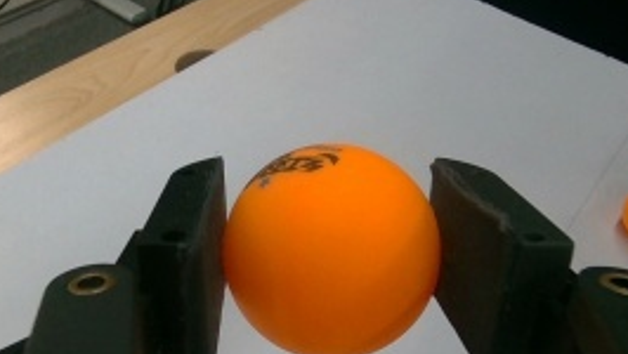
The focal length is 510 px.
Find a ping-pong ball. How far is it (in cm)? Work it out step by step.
Location: (331, 239)
Edge pixels: (237, 298), (427, 203)
Size in the image = sqrt((427 - 237)^2 + (298 - 203)^2) = 212 px
Actual size: about 4.3 cm
Depth = focal length * actual size / size in the image = 510 * 4.3 / 212 = 10.3 cm
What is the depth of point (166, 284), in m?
0.082
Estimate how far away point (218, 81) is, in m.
0.402
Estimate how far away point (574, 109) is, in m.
0.412
